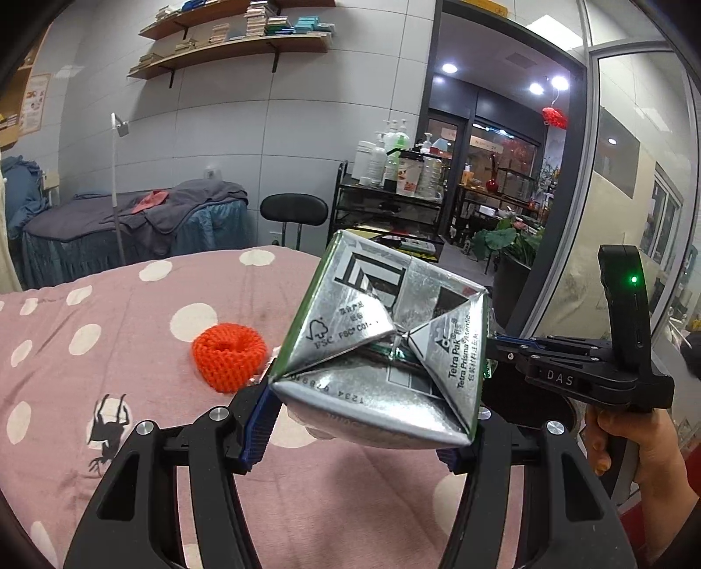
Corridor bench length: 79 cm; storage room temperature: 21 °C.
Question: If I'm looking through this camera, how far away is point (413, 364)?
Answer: 7.8 cm.

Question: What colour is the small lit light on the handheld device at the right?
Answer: Bright green

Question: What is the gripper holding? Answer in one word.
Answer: Carton

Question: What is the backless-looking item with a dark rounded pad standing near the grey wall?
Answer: It looks like a black chair or stool with a rounded backrest.

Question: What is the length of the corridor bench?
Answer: The corridor bench is 79 cm long.

